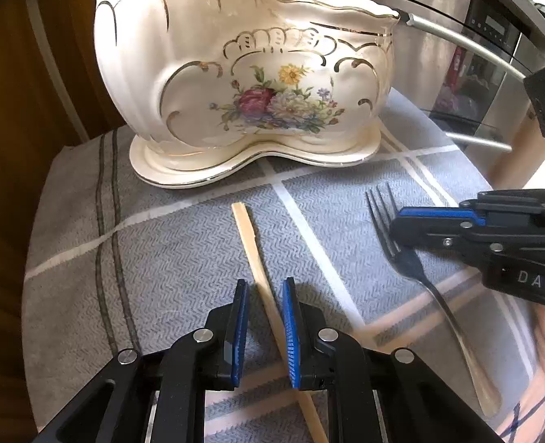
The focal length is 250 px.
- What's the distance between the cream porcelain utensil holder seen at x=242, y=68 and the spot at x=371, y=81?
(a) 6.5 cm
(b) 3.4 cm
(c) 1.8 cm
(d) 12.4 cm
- a
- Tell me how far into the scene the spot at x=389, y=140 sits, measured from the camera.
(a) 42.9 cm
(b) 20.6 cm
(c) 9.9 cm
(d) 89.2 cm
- b
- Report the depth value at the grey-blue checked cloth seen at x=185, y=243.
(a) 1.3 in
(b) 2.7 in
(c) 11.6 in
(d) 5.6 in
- d
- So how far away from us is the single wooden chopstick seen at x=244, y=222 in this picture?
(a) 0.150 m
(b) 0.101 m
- a
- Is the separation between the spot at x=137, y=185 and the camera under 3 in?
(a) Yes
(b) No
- b
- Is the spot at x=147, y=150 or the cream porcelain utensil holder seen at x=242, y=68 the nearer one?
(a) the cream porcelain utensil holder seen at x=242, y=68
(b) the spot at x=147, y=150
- a
